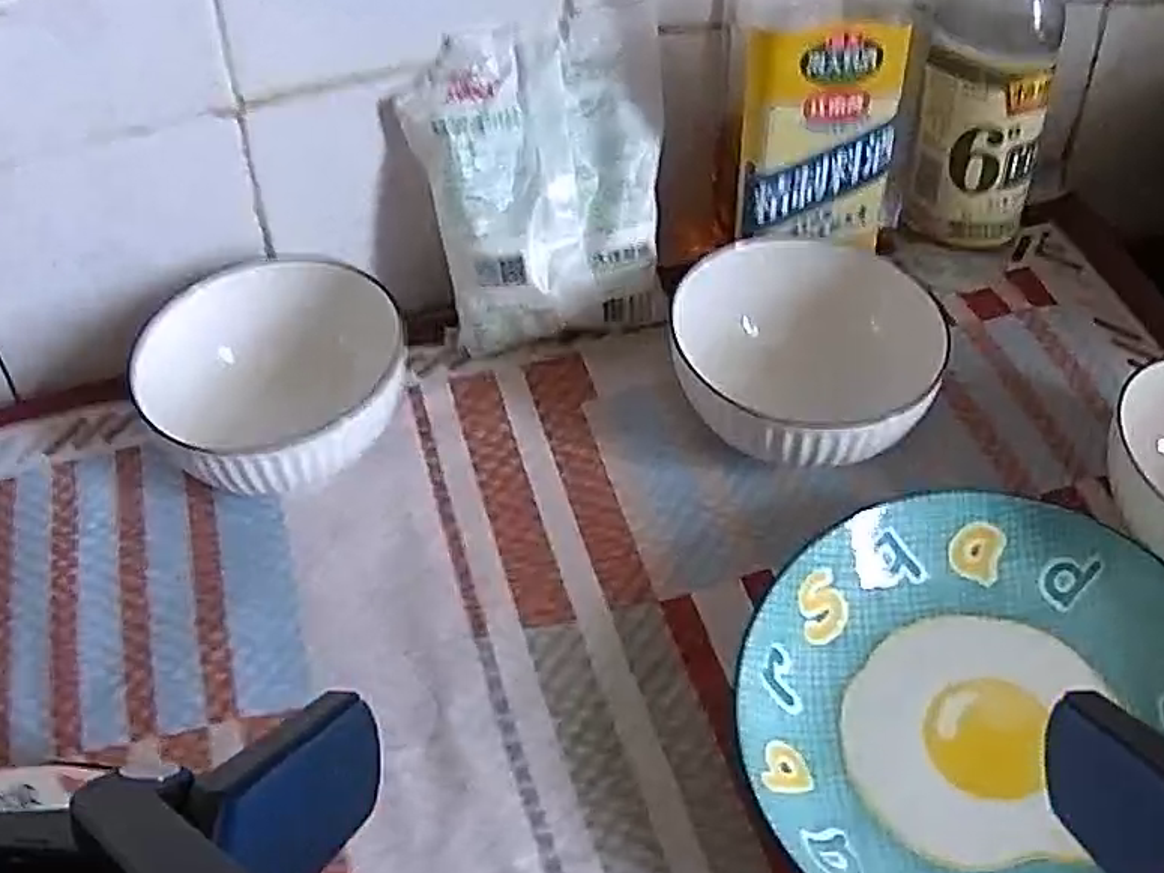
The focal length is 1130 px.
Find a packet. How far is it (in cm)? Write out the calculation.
Location: (533, 137)
Endpoints: (519, 31), (574, 329)
Apparent span = √((574 − 519)² + (329 − 31)²) = 303 px
True span ≈ 13.8 cm
Depth = focal length × true span / apparent span = 1130 × 13.8 / 303 = 51.5 cm
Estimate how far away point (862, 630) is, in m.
0.420
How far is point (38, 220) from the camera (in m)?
0.433
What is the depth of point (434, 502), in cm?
46.3
